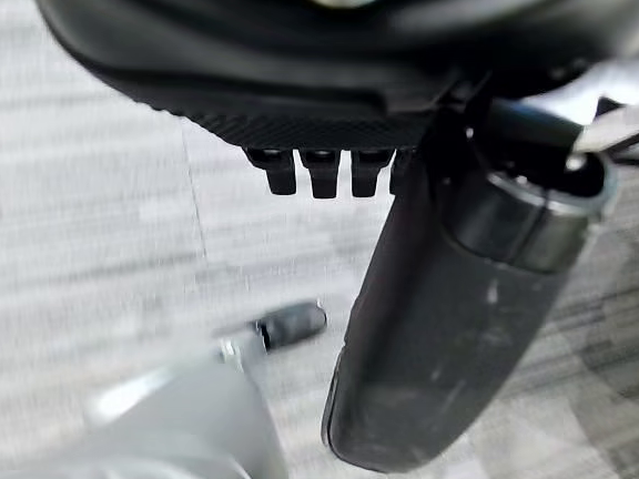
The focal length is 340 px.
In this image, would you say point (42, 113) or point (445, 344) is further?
point (42, 113)

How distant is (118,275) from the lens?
1.898 ft

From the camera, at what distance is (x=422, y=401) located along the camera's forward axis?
0.214ft

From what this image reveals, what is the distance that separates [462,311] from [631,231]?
950mm

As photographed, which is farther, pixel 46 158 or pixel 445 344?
pixel 46 158

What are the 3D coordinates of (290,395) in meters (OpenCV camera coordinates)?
(-0.048, 0.267, 0.571)

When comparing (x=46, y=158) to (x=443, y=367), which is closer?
(x=443, y=367)

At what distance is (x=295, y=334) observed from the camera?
56.2 cm

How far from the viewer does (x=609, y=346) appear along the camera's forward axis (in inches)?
25.75

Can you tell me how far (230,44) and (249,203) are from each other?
57.9 centimetres

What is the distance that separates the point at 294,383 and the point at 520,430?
0.459 metres

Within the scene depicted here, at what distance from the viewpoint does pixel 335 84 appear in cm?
5.5

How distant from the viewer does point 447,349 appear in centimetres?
5.8

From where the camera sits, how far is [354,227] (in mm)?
632

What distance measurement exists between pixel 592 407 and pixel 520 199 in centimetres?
86.8

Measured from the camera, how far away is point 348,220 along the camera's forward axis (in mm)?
634

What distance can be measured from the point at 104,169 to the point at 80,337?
27.6 cm

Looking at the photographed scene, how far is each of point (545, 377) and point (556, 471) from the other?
18.4 cm

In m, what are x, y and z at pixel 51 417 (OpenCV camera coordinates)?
(-0.409, 0.274, 0.542)

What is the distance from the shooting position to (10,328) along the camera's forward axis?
55.6 centimetres

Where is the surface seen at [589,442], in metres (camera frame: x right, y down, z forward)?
(0.550, 0.415, 0.622)
